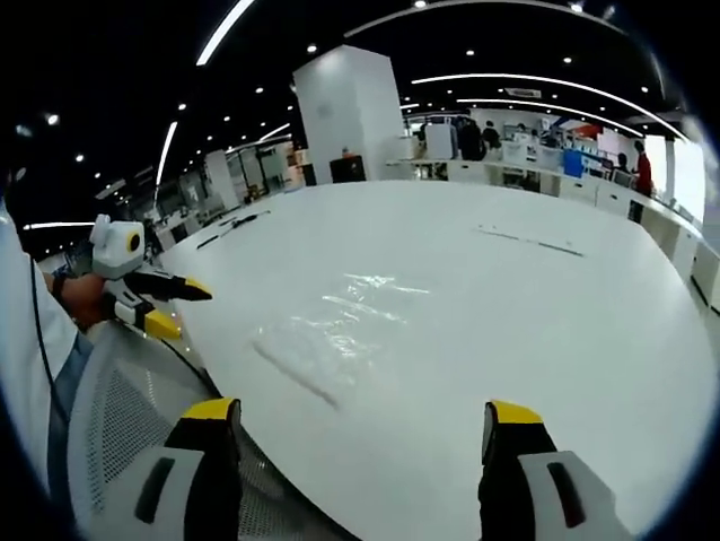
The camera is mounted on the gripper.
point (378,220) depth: 66.6 cm
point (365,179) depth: 251.3 cm
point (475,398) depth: 18.4 cm
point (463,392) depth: 19.4 cm
